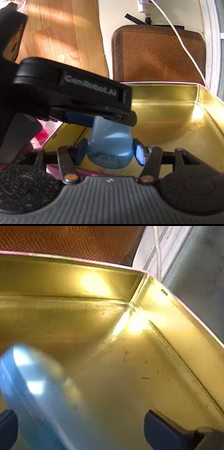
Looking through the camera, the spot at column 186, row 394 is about 34.9 centimeters away.
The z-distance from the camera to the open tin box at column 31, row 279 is 34.0 centimeters.
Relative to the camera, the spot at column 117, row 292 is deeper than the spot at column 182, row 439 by 31.5 centimeters.
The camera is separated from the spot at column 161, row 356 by 39.1 centimeters.
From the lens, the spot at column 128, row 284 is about 42.2 centimeters away.
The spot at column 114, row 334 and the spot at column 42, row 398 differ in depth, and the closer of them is the spot at column 42, row 398.
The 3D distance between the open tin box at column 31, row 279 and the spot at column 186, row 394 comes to 23.7 centimeters.
